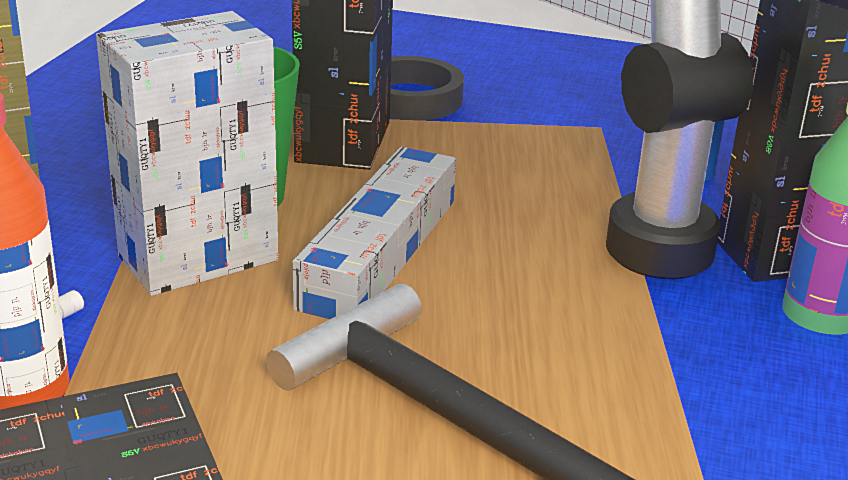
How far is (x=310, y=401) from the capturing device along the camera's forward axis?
2.388ft

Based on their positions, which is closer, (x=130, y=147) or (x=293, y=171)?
(x=130, y=147)

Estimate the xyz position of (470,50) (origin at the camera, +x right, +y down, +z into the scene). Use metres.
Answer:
(0.048, -0.195, 1.250)

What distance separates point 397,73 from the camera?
3.804 ft

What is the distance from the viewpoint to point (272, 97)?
0.803m

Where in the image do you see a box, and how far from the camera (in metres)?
[374, 233], 0.826 metres

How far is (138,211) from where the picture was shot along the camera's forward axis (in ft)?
2.613

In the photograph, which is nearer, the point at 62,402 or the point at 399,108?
the point at 62,402

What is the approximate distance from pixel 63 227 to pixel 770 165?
0.512 meters

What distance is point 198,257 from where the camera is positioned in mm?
827

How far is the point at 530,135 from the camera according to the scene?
1069 millimetres

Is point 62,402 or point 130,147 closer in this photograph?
point 62,402

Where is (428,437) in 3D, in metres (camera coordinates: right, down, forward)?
(0.003, 0.114, 0.703)

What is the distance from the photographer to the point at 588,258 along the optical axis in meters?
0.887

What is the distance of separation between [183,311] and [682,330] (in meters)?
0.334

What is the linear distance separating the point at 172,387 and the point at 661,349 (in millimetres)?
312

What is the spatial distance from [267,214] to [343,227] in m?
0.056

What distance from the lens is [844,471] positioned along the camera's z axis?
0.695 m
